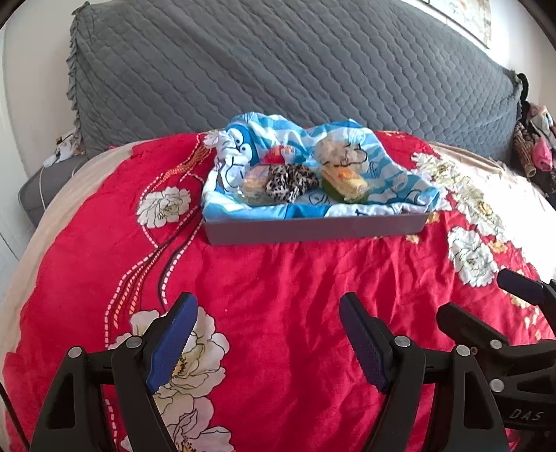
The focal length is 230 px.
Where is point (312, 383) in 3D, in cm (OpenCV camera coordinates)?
(2.9, 12.9, 15.3)

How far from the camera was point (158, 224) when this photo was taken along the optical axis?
28.3cm

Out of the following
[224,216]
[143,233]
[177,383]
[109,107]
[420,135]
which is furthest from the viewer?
[420,135]

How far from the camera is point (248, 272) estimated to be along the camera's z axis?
24.6 centimetres

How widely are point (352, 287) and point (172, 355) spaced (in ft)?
0.641

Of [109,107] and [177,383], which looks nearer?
[177,383]

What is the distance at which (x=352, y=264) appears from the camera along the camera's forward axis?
251mm

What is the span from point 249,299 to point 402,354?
0.573ft

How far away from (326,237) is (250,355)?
6.46 inches

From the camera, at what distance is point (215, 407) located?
131 millimetres

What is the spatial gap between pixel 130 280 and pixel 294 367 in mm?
198

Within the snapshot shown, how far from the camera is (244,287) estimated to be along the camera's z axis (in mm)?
231

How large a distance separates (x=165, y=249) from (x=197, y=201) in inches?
3.76

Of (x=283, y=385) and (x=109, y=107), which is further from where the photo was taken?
(x=109, y=107)

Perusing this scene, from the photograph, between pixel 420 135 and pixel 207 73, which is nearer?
pixel 207 73

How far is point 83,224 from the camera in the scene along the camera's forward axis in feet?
0.857

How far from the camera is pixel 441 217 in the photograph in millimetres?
290

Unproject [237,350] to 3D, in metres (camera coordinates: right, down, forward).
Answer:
(-0.035, 0.111, 0.179)

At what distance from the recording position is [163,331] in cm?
7.6

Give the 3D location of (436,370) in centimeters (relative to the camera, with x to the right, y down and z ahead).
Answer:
(6.0, 5.3, 5.6)

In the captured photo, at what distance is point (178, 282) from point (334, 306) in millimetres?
168

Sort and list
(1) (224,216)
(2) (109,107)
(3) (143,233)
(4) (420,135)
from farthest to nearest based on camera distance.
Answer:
1. (4) (420,135)
2. (2) (109,107)
3. (3) (143,233)
4. (1) (224,216)

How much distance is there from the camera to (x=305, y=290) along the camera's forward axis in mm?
227
